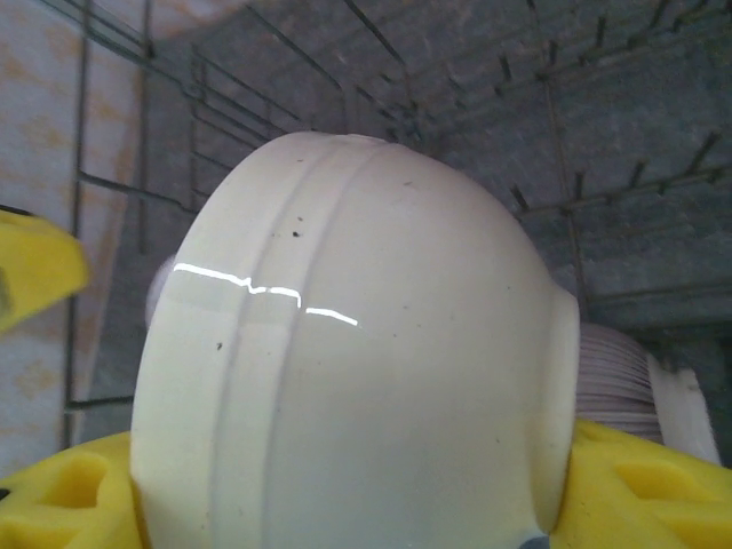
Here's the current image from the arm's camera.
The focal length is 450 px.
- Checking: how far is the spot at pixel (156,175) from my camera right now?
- Estimated at 63.3 centimeters.
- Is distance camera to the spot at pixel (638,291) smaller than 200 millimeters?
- Nope
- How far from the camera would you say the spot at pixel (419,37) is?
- The depth is 43.2 centimeters.
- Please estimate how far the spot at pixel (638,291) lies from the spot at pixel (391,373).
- I'd say 29.8 centimeters.
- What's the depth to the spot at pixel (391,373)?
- About 6.6 centimeters from the camera.
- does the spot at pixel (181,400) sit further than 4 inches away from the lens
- Nope
